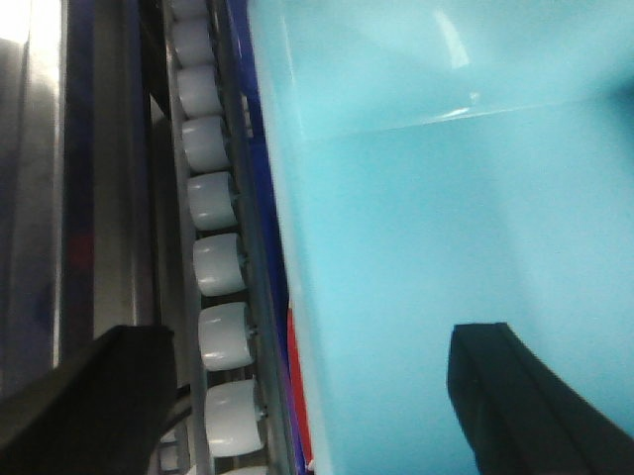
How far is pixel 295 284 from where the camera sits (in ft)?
0.506

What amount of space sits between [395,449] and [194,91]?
234 millimetres

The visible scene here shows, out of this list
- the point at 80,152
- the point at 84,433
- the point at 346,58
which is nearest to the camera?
the point at 84,433

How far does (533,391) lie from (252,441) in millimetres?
181

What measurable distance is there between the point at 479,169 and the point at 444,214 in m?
0.032

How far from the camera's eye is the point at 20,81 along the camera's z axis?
0.284 meters

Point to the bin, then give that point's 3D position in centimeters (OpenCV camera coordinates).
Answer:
(446, 198), at (7.2, -0.9, 25.1)

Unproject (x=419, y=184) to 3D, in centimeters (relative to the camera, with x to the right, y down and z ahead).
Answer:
(5.9, -1.6, 25.4)

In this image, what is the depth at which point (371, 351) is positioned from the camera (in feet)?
0.767

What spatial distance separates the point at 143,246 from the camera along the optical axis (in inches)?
10.77

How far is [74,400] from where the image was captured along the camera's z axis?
84 mm

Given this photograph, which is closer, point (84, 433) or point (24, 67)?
point (84, 433)

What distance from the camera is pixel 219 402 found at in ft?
0.783

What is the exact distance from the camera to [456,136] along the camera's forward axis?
0.264 m

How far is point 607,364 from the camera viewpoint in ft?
0.753

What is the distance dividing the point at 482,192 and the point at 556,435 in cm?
19.2

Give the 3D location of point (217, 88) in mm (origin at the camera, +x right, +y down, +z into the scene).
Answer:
(-56, -81, 313)

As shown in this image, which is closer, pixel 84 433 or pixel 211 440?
pixel 84 433
